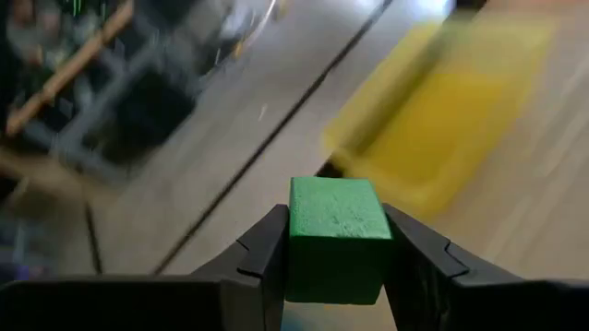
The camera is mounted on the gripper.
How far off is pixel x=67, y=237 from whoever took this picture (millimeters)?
Pixel x=67, y=237 sits about 2697 millimeters away.
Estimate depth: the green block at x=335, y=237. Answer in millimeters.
It's roughly 79 millimeters from the lens.
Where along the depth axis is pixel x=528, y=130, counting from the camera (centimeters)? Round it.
The camera is 27 centimeters from pixel x=528, y=130.
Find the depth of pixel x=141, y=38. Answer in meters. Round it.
Depth: 2.51 meters.
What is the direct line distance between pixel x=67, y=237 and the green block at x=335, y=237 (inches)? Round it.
My estimate is 134 inches.
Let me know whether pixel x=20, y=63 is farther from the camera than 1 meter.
yes
